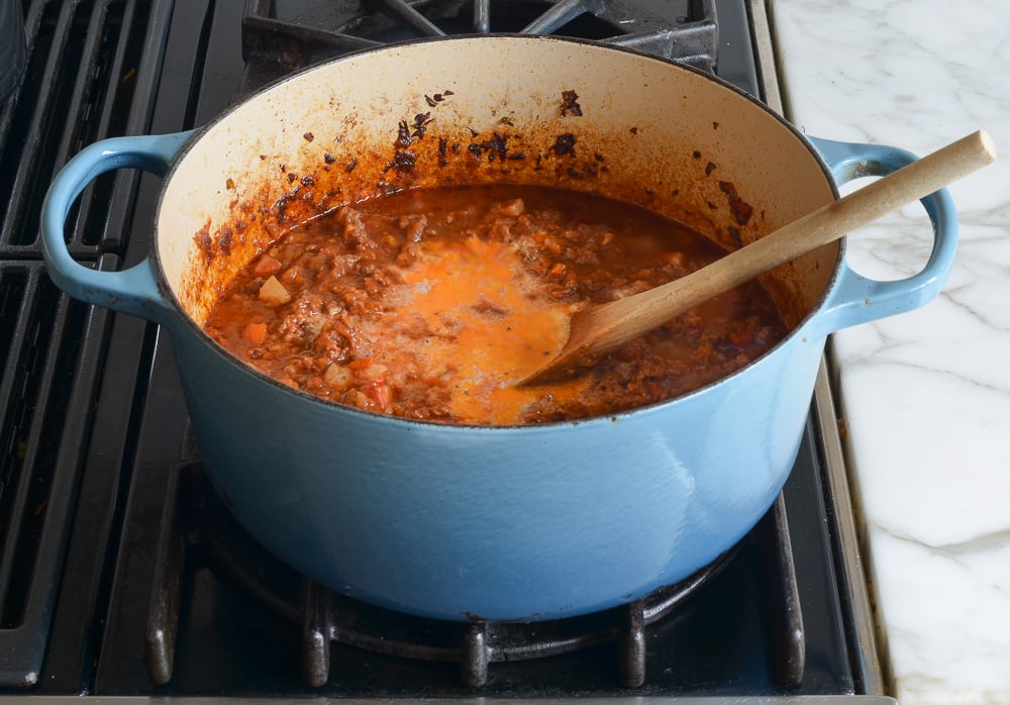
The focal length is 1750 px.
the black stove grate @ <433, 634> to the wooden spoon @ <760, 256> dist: 0.20 m
